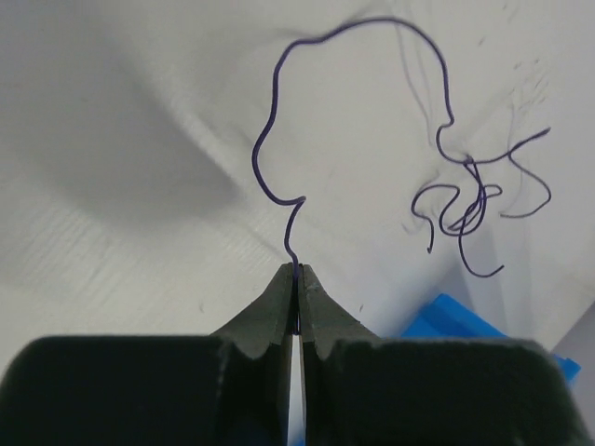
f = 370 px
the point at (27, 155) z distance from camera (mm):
116
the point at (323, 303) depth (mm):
99
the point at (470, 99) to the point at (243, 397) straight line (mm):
234
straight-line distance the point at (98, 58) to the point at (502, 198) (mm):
311
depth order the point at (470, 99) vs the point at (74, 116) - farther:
point at (470, 99)
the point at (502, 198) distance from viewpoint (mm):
312
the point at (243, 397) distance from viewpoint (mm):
43
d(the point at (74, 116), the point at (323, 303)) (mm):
99
